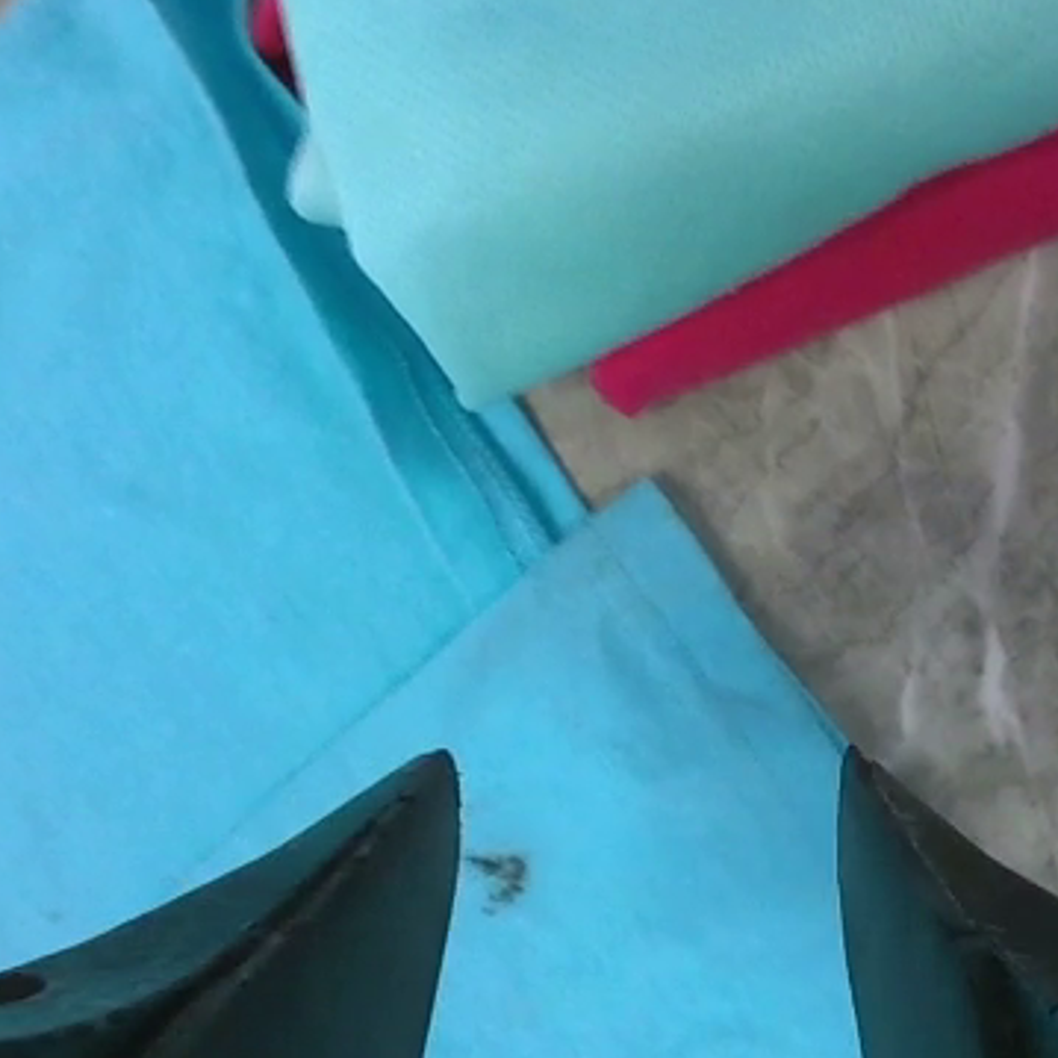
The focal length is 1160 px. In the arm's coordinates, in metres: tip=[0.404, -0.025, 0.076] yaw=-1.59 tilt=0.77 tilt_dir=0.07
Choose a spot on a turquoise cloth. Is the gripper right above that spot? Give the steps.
Turquoise cloth: at (579, 134)
Spot straight below the gripper: (689, 704)
Offset right in the image ≈ -0.009 m
Offset up in the image ≈ 0.084 m
Image right, in the arm's axes = (cos(yaw), sin(yaw)) = (cos(-1.59), sin(-1.59)) = (-0.019, -1.000)
Image up, in the arm's axes = (-sin(yaw), cos(yaw)) = (1.000, -0.019)
Move = offset right × image right + offset up × image up = -0.009 × (-0.019, -1.000) + 0.084 × (1.000, -0.019) = (0.084, 0.007) m
Target = tip + move = (0.404, -0.025) + (0.084, 0.007) = (0.488, -0.018) m
Length of the move = √(0.084² + 0.007²) = 0.084 m
Lined up (within 0.02 m)? 0.084 ≥ 0.02, so no
